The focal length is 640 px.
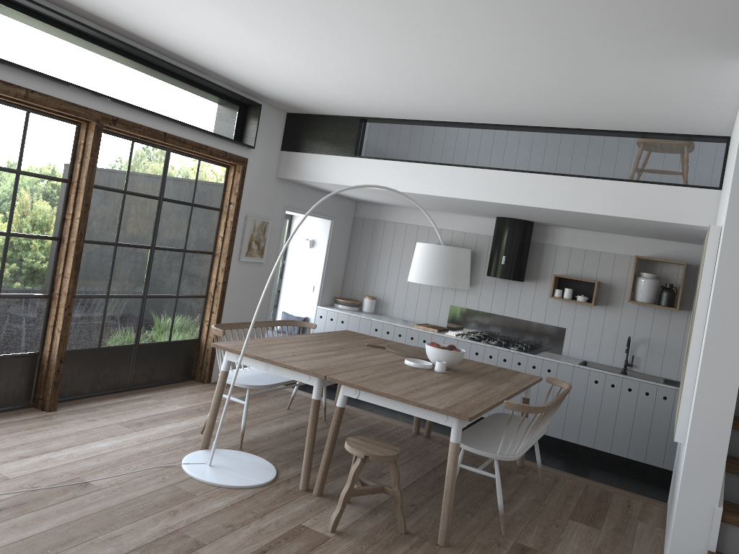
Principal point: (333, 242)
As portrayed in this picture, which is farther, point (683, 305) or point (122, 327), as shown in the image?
point (683, 305)

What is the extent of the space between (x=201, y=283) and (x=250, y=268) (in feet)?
1.95

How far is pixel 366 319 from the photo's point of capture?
24.9ft

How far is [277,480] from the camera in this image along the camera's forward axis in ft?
13.5

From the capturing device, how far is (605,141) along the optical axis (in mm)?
5283

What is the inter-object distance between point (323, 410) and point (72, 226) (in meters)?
2.62

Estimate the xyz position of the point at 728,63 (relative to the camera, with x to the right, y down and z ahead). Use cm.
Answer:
(208, -94, 335)

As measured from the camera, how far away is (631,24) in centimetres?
305

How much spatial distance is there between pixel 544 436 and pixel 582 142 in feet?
10.0

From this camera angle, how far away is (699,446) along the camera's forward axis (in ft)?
10.6

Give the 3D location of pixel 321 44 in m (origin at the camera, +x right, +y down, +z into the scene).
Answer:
(-0.08, -1.30, 4.18)

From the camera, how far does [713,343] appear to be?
3.23m

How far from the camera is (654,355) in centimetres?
660

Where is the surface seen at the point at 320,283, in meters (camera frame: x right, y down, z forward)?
(-0.16, 0.51, 7.95)

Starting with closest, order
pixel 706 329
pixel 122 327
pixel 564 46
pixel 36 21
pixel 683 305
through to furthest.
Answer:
pixel 706 329
pixel 564 46
pixel 36 21
pixel 122 327
pixel 683 305

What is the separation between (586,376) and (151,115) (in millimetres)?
4814

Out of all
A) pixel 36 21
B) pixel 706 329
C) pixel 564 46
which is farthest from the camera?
pixel 36 21

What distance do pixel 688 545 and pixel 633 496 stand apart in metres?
1.90

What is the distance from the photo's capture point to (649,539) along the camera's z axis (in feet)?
13.6

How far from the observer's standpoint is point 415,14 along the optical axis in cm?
339

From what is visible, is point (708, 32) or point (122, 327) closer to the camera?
point (708, 32)

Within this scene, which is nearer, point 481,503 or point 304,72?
point 481,503

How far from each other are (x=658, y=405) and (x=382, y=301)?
3324mm
